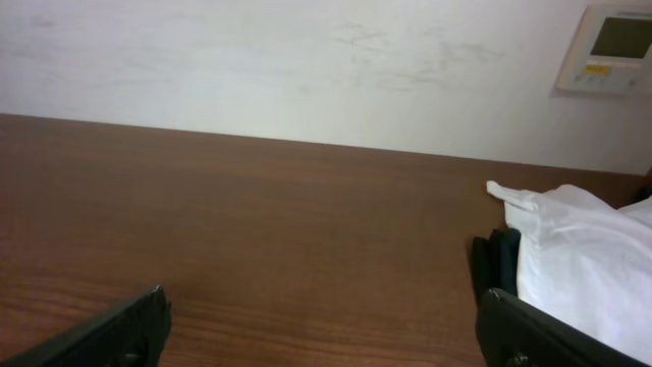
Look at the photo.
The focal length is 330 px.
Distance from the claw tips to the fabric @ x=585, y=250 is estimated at 15 inches.
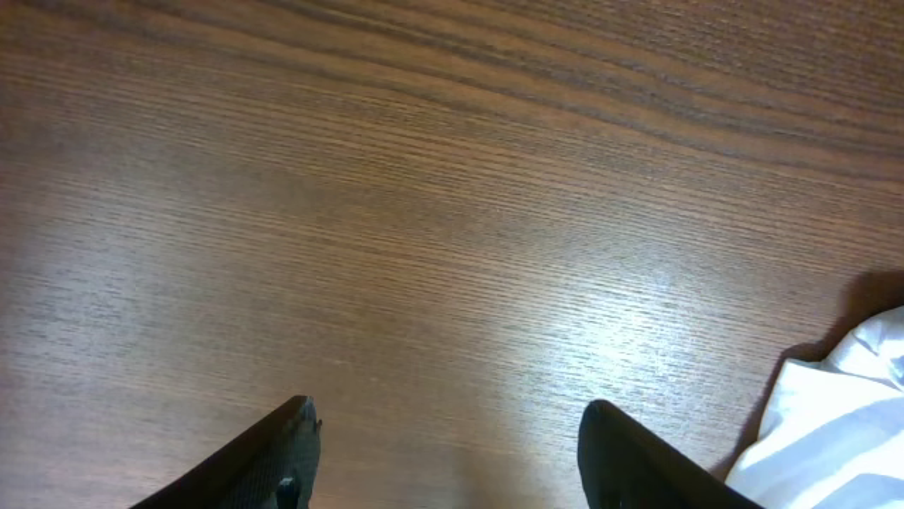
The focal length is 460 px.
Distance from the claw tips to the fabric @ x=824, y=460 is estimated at 10 inches.
